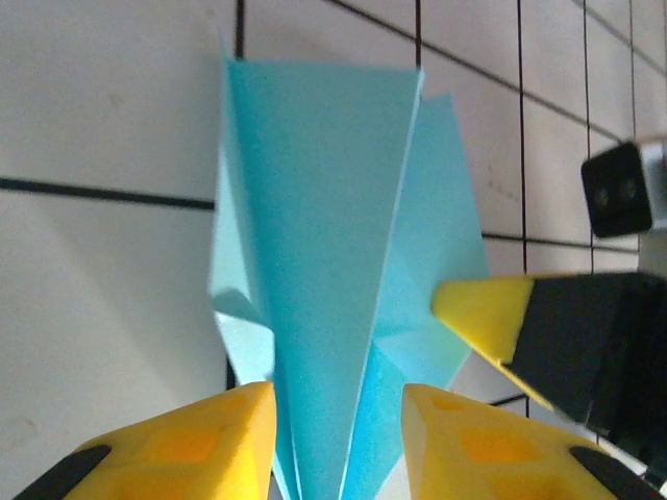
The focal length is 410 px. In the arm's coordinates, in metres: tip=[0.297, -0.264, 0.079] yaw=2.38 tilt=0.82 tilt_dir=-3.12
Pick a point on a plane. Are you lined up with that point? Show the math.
Plane: at (323, 239)
Spot straight below the gripper: (219, 359)
Offset right in the image: about 0.017 m
Offset up in the image: about 0.041 m
Image right, in the arm's axes = (cos(yaw), sin(yaw)) = (cos(2.38), sin(2.38)) = (-0.724, 0.690)
Image up, in the arm's axes = (-sin(yaw), cos(yaw)) = (-0.690, -0.724)
Move = offset right * image right + offset up * image up = 0.017 * (-0.724, 0.690) + 0.041 * (-0.690, -0.724) = (-0.041, -0.018) m
Target = tip + move = (0.297, -0.264) + (-0.041, -0.018) = (0.256, -0.282) m
Length of the move = sqrt((-0.041)^2 + (-0.018)^2) = 0.045 m
Lined up (within 0.02 m)? 0.045 >= 0.02, so no
